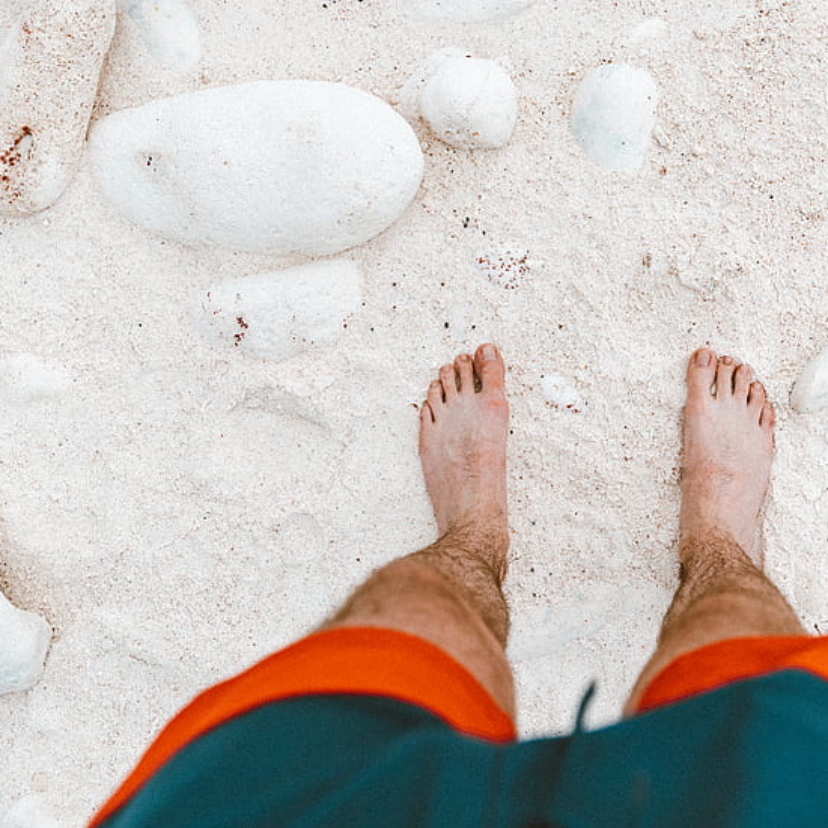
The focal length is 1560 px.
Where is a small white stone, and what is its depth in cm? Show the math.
Location: (613, 115)
Opposite edges: (613, 170), (617, 63)
Size in pixels = √((617 - 613)² + (170 - 63)²) = 107 px
Real size ≈ 11.5 cm
Distance from the camera = focal length × real size / size in pixels = 1560 × 11.5 / 107 = 167.7 cm
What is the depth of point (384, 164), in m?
1.606
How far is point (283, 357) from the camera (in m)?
1.643
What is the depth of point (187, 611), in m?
1.633
